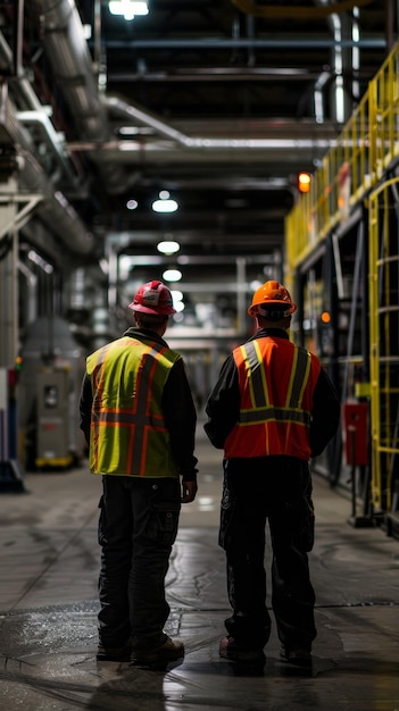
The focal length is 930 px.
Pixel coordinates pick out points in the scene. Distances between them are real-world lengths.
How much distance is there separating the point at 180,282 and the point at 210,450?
12349mm

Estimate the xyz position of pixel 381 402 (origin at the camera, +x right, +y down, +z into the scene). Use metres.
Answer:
(1.89, 0.49, 9.68)

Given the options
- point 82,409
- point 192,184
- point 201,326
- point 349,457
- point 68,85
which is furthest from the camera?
point 201,326

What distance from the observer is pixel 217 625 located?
5602mm

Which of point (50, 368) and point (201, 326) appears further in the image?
point (201, 326)

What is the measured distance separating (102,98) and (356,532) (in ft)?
33.3

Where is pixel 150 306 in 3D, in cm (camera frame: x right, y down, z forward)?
(-27, -27, 506)

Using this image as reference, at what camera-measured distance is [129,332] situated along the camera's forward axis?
5086 millimetres

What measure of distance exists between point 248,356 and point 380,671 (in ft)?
5.67

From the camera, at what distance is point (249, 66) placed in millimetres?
17734

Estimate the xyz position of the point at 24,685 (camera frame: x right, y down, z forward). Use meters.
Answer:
(-0.84, 1.59, 4.46)

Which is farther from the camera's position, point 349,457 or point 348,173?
point 348,173

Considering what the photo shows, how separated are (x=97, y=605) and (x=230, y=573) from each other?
62.5 inches

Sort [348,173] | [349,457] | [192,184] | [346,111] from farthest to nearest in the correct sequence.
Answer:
1. [192,184]
2. [346,111]
3. [348,173]
4. [349,457]

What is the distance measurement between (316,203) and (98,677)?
11.7 metres

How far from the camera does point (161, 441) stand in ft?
15.9

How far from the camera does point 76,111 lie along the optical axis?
15.8 meters

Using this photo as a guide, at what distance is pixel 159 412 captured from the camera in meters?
4.87

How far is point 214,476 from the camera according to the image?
1589 cm

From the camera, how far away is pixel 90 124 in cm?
1642

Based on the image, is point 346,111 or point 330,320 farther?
point 346,111

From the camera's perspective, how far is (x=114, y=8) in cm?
1352

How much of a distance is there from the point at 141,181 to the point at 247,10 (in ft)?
31.3
